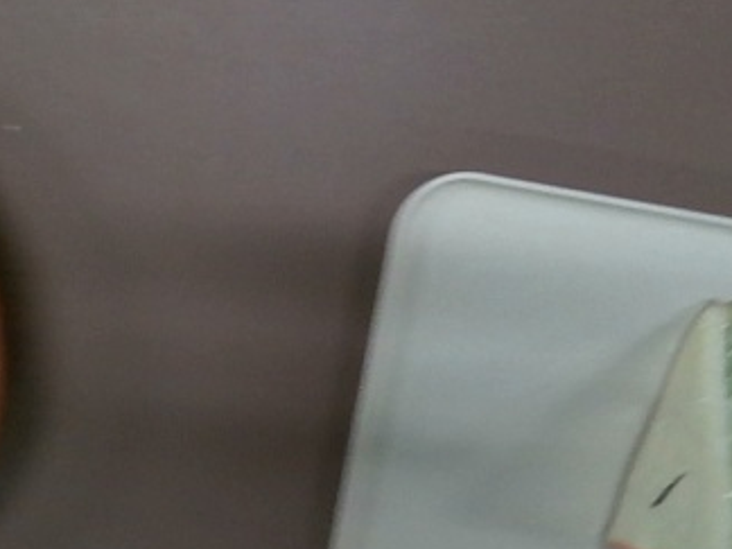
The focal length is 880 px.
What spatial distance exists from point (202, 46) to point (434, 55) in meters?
0.107

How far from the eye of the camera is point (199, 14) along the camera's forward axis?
41.3cm

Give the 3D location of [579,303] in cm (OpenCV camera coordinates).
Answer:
(10.5, 1.5, 44.2)

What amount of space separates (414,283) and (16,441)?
22.6 centimetres

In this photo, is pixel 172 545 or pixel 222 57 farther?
pixel 172 545

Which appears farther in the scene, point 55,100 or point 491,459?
point 491,459

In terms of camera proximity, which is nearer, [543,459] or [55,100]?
[55,100]

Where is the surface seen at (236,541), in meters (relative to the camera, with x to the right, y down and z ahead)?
(-0.072, 0.146, 0.465)

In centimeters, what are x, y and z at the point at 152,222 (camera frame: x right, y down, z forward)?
(-10.5, -2.5, 43.0)

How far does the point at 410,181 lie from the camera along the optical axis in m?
0.430

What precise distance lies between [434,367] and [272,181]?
0.122m

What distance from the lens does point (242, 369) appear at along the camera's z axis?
0.446m

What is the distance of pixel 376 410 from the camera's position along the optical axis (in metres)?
0.449

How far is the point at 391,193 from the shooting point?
43.1cm

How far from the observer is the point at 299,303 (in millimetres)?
440

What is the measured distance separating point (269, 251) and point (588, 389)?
176 mm

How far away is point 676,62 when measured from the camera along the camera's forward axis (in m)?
0.423

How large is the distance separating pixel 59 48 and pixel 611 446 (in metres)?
0.335

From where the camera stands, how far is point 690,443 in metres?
0.451

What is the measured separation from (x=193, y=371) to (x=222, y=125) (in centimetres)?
12.3

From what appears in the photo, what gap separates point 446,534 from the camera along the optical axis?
464 millimetres
